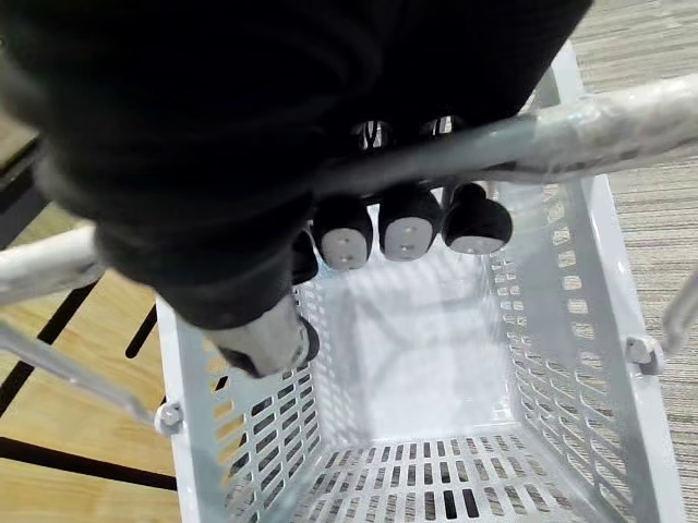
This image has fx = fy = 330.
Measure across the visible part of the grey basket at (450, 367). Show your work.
Physical span ~ 21.1 cm
Edges: (168, 399), (625, 348)
Span in pixels = sqrt((625 - 168)**2 + (399 - 348)**2) = 460 px
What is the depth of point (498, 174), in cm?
8.1
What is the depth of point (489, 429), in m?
0.323
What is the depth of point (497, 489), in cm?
23.3
